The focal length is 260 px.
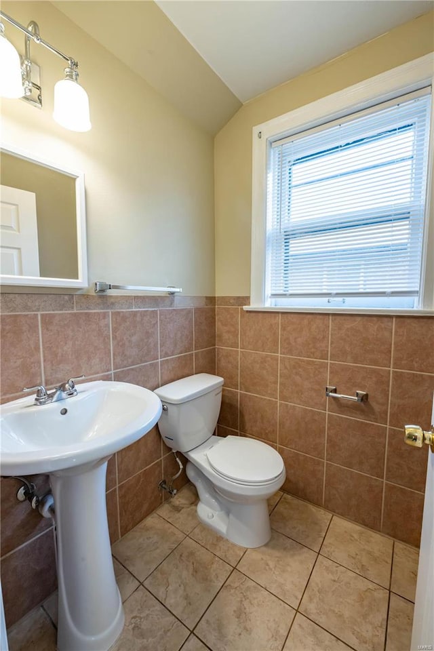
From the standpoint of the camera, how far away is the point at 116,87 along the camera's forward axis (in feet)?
3.88

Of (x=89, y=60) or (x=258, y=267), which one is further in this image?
(x=258, y=267)

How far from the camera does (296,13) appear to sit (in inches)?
44.1

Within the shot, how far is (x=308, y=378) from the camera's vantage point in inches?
59.1

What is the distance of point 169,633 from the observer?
3.18 ft

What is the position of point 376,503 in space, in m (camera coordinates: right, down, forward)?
(0.82, 0.92, 1.36)

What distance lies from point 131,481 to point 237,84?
2.21 meters

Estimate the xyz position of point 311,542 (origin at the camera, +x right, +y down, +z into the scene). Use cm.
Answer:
(48, 110, 133)

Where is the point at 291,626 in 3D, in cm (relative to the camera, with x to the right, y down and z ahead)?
(28, 113, 99)

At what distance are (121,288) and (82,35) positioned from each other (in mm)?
1006

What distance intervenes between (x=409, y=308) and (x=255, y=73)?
145 centimetres

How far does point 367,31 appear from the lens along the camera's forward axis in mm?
1173

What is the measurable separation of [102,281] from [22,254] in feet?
1.00

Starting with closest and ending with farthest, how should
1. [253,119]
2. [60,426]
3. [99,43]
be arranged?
[60,426]
[99,43]
[253,119]

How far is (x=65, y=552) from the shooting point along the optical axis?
88cm

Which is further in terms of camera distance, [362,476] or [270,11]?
[362,476]

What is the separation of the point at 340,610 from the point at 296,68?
2.48 m

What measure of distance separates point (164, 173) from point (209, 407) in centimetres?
133

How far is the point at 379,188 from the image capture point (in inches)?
50.9

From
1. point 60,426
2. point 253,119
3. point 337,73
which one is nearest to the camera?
point 60,426

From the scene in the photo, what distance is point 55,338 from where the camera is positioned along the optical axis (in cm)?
102

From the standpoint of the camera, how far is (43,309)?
0.99 m

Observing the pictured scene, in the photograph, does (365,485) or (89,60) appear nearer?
(89,60)
